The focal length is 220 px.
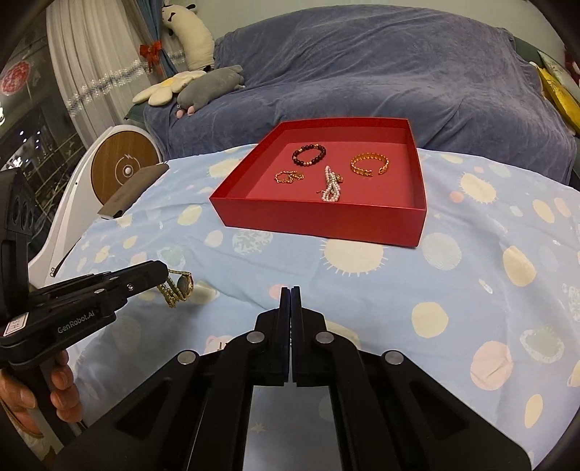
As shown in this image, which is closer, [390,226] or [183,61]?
[390,226]

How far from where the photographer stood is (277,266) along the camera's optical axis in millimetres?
227

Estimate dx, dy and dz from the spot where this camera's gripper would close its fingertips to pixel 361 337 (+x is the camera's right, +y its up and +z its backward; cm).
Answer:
(5.5, -4.4, -2.8)

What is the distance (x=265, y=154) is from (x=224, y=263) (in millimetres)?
210

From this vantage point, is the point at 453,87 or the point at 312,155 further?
the point at 453,87

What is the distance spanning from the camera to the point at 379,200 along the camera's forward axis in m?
0.257

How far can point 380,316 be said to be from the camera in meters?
0.166

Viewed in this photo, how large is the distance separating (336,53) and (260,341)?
1233 mm

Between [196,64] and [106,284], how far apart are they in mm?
1935

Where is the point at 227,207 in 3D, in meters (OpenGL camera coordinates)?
(-0.075, 0.033, -0.258)

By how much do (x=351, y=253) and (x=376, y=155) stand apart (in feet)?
0.620

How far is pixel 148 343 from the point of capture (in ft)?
0.613

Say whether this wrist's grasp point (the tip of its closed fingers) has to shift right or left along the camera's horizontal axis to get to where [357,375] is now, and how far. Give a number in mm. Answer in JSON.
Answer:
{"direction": "right", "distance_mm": 19}

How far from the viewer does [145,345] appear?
0.186 metres

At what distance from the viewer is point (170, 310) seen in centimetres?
21.3

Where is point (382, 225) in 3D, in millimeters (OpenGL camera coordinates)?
(85, 9, -194)

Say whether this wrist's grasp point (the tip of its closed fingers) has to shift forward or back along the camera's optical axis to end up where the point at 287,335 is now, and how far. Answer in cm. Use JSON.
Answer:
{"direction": "back", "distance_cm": 4.5}

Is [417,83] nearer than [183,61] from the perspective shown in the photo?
Yes

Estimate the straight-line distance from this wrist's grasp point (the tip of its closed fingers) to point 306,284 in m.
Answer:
0.077

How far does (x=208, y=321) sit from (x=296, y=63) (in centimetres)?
126.7

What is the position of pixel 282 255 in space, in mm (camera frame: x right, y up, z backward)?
(-8, -21, -235)

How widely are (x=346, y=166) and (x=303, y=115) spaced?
549 millimetres

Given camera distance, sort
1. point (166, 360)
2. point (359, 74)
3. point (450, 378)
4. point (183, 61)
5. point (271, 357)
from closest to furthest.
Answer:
point (271, 357) < point (450, 378) < point (166, 360) < point (359, 74) < point (183, 61)

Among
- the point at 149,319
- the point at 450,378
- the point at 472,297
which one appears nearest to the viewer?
the point at 450,378

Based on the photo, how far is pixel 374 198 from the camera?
0.261m

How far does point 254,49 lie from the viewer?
1.072 m

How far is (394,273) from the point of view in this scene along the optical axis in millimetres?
190
